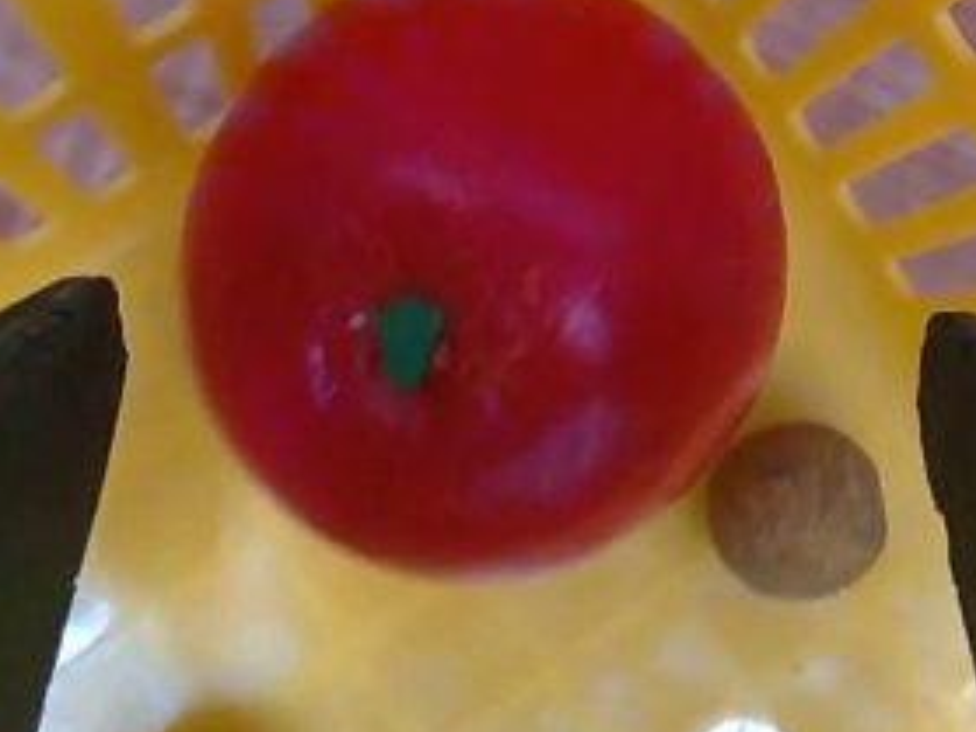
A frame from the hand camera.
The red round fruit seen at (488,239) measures 0.074m across.
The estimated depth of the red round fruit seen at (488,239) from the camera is 0.148m.
